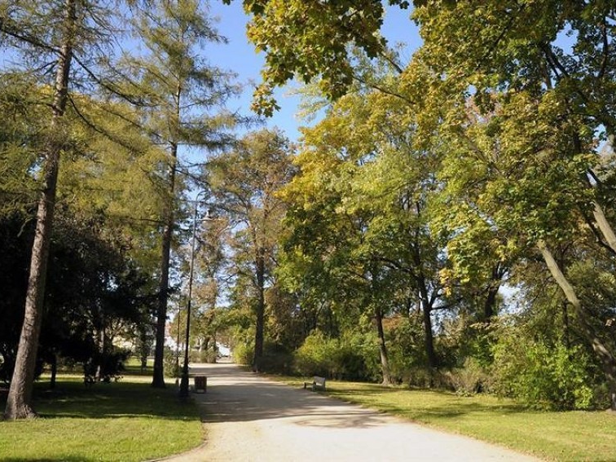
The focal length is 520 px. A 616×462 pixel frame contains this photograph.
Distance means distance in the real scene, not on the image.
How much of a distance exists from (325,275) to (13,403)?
48.1 feet

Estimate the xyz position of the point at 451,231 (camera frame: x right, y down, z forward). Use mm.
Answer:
(4022, 22, 14555)

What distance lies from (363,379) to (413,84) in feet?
73.8

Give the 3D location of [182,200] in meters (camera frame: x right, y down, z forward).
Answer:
(-4.78, -1.18, 19.84)

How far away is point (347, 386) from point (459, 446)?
16.0m

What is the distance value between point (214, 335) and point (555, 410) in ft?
162

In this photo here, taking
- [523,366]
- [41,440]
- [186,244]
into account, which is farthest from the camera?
[186,244]

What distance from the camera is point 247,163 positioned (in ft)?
83.2

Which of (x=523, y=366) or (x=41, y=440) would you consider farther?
(x=523, y=366)

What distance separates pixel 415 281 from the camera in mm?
26214

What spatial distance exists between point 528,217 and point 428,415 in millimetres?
5783

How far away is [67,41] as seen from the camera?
37.0 feet

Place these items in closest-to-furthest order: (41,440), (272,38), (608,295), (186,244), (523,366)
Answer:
(272,38) → (41,440) → (523,366) → (608,295) → (186,244)

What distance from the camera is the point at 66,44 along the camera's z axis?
11.5 m

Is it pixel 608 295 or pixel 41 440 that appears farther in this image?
pixel 608 295

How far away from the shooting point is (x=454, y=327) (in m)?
33.8

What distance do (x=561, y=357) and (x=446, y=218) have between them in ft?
19.1

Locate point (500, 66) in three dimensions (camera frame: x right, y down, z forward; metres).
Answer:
(4.36, -3.73, 11.71)

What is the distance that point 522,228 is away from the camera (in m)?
12.2

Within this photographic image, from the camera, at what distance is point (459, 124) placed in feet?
43.5

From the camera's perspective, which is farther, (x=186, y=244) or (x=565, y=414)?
(x=186, y=244)

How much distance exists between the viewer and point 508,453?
28.5ft

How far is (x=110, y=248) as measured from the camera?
706 inches
